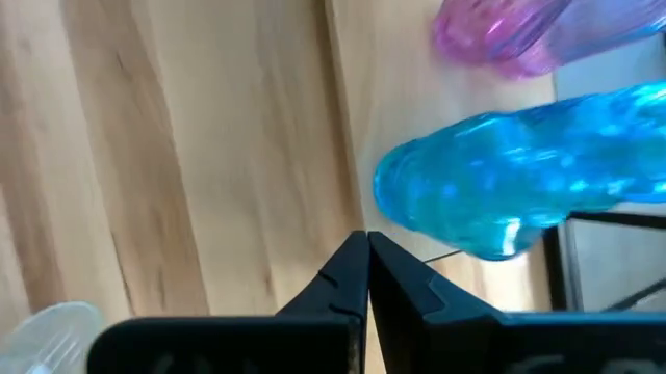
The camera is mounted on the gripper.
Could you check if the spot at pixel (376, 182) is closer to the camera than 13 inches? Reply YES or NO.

YES

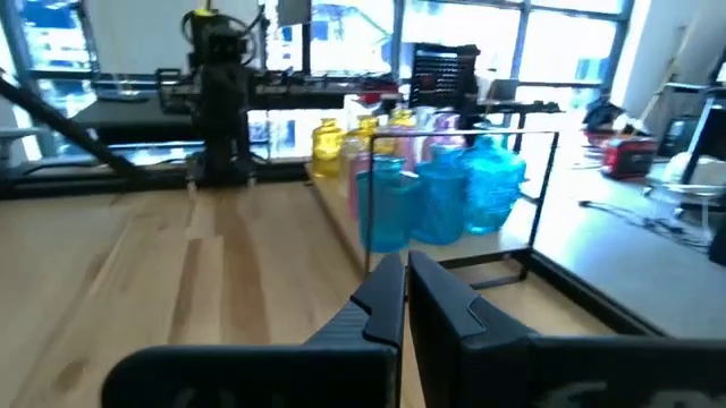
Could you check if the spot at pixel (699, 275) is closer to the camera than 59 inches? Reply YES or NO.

NO

